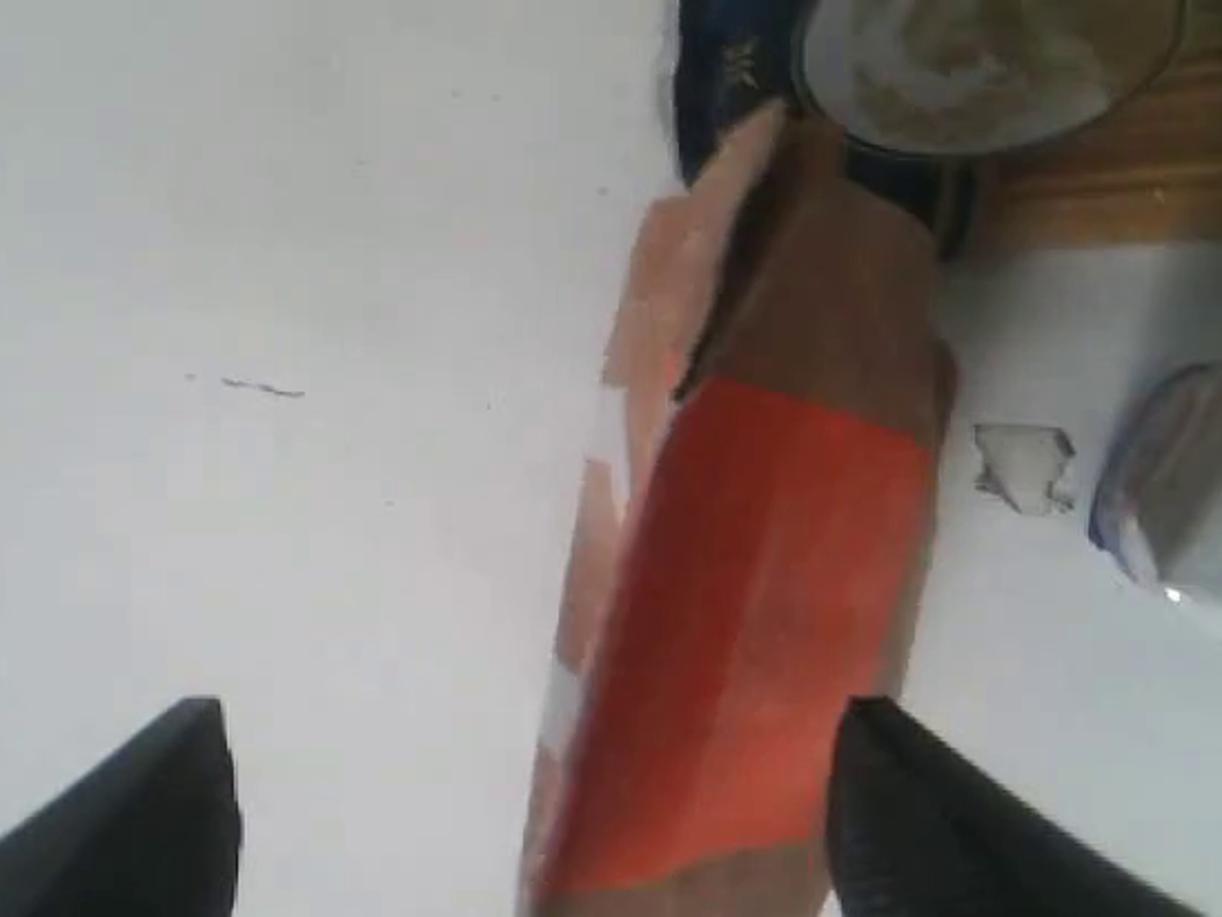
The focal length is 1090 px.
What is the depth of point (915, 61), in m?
0.234
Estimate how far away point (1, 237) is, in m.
0.373
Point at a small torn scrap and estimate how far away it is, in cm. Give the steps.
Location: (1025, 457)
Endpoints: (1025, 426), (1025, 515)
Size in pixels = 515 - 426 = 89 px
Physical size ≈ 2.0 cm
Depth = focal length × physical size / size in pixels = 1090 × 2.0 / 89 = 24.5 cm
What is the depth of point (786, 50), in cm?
24.2
